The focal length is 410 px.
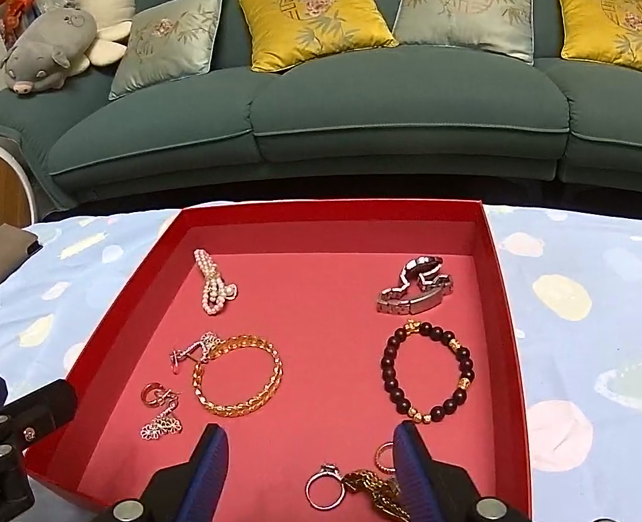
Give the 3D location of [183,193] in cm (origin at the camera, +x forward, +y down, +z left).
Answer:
(114.4, -20.6, 39.6)

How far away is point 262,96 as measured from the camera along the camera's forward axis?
91.5cm

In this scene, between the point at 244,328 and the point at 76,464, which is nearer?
the point at 76,464

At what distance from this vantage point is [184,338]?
11.05 inches

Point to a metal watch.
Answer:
[416,287]

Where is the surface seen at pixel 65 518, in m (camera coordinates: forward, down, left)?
(0.174, 0.147, 0.154)

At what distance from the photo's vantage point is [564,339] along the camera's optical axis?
233mm

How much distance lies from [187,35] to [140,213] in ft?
3.281

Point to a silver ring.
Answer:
(325, 488)

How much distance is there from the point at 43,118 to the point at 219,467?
54.98 inches

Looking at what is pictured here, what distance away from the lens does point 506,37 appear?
3.153 feet

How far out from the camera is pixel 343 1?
106.9 cm

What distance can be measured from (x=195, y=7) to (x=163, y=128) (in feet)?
1.910

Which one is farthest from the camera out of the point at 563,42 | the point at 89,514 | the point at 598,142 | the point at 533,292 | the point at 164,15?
the point at 164,15

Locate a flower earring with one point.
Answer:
(161, 425)

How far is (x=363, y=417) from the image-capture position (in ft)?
0.697

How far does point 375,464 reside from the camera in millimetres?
188

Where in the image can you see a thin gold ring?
(383, 456)

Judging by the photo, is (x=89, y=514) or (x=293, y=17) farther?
(x=293, y=17)

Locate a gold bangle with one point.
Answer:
(238,379)

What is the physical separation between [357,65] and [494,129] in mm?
370

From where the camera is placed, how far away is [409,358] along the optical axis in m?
0.241

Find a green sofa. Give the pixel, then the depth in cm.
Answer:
(409, 110), 80.7 cm
